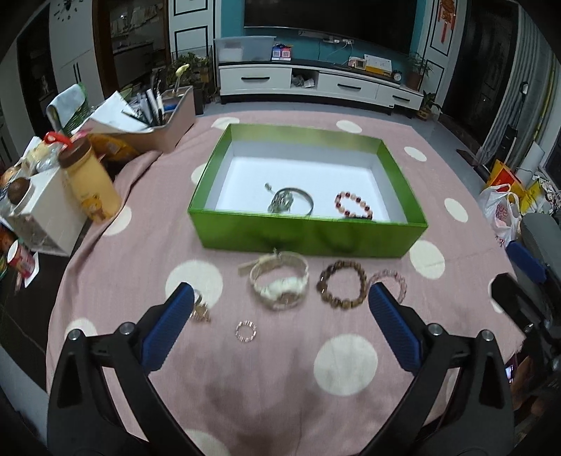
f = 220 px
Find the distance between the spot at (331, 55) and the camera. (in centimetres) -> Around 160.0 cm
Along the camera's viewing axis, how much farther is the spot at (437, 177) than the spot at (197, 302) in centimetres? -> Around 20.1 cm
Say the depth of the spot at (265, 88). (in centimetres) -> Around 158.1 cm
